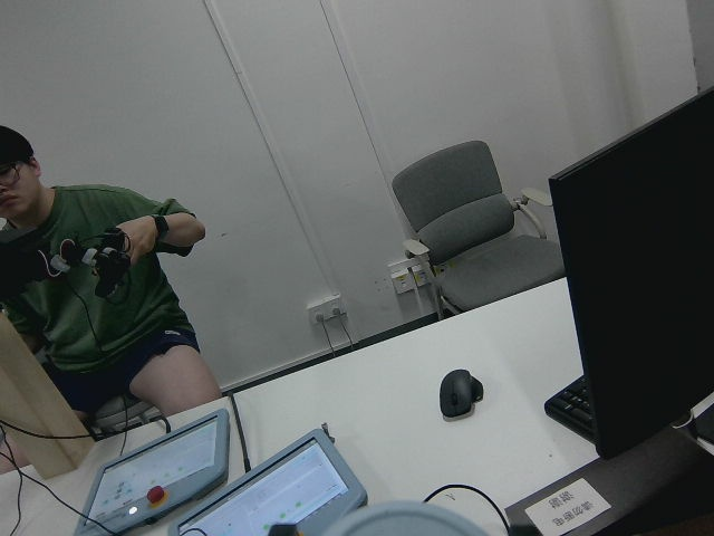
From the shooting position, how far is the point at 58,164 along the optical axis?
2.214 meters

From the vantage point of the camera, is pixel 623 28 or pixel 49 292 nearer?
pixel 49 292

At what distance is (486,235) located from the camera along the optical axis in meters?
2.184

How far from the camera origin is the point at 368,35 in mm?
2071

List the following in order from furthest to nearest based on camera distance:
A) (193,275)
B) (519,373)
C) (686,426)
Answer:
1. (193,275)
2. (519,373)
3. (686,426)

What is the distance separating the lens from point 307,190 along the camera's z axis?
2291 mm

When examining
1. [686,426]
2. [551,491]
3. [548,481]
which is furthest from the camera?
[548,481]

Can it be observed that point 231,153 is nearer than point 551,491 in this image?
No

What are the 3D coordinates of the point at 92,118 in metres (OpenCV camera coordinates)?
(-1.111, -0.615, 2.149)

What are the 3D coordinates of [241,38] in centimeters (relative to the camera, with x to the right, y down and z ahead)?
(-46.6, -90.9, 205.8)

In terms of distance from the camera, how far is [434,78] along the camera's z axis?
7.044 ft

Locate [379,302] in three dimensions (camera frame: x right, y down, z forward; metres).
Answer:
(0.104, 0.173, 2.498)

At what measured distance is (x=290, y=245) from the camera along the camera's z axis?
7.809 feet

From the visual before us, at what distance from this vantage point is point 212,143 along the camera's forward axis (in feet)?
7.226

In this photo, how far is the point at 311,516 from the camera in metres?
0.755

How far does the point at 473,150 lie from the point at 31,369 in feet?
5.559

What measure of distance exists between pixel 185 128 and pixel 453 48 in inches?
45.69

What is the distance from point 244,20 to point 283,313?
1.289 m

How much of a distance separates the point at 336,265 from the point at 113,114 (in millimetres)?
1146

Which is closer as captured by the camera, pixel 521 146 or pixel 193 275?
pixel 521 146

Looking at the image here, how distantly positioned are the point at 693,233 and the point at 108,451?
124.0 centimetres

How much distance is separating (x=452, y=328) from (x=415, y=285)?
1.306 meters

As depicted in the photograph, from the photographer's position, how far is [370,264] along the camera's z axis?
243.0 centimetres
